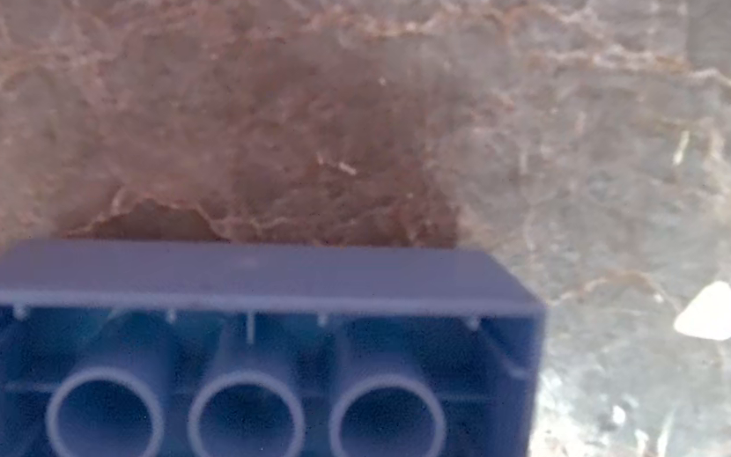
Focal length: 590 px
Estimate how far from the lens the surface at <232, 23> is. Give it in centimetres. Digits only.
7.7
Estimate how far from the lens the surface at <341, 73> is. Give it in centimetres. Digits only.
8.1
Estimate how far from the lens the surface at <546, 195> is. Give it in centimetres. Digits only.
8.9
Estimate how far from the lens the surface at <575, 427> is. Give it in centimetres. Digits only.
9.9
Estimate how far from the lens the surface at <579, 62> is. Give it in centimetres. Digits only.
8.5
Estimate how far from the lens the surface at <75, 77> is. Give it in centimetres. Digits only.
7.6
